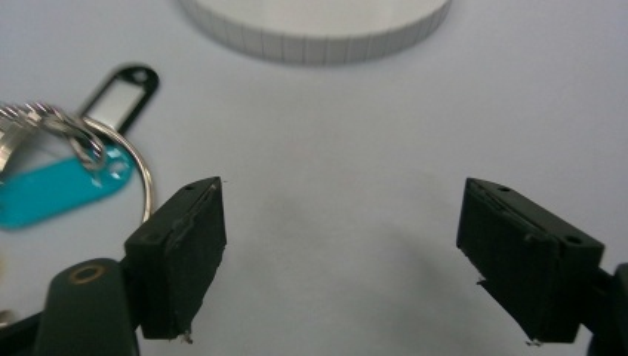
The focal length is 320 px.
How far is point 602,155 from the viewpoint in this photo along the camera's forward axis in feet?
0.504

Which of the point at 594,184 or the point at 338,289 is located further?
the point at 594,184

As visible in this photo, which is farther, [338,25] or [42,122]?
[338,25]

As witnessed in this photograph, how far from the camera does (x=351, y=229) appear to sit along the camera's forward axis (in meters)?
0.131

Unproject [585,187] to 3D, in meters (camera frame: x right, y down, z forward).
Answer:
(0.123, 0.005, 0.144)

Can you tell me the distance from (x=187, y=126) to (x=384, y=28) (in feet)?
0.388

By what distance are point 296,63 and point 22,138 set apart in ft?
0.437

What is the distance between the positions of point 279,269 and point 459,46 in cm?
16.8

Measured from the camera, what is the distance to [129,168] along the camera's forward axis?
140mm

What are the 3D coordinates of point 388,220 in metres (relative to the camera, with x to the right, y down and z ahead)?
(0.031, 0.018, 0.134)

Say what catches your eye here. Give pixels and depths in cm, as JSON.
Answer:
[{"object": "teal tag", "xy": [55, 195], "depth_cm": 13.1}, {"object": "black-framed tag", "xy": [119, 92], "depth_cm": 16.7}]

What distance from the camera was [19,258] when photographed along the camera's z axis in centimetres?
12.1

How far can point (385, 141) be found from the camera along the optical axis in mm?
154

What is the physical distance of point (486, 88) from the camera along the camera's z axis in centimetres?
17.5

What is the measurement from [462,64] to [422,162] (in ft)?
0.252

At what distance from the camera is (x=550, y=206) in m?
0.138

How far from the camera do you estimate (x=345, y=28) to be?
0.582ft
